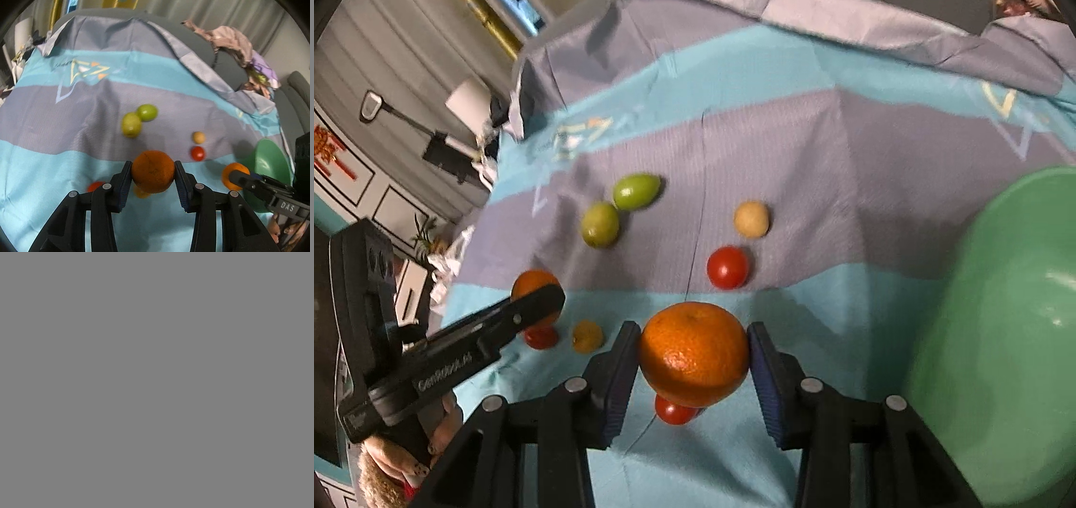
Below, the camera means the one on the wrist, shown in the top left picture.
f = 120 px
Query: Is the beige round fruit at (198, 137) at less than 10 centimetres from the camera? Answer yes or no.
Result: No.
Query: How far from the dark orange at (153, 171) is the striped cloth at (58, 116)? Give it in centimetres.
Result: 20.4 centimetres.
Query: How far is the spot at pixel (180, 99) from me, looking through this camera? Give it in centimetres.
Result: 26.9 centimetres.
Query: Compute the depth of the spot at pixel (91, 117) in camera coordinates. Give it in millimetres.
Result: 166 millimetres.
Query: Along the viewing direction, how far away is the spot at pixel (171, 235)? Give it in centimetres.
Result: 11.0 centimetres.
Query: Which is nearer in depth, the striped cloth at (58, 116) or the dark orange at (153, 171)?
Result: The dark orange.
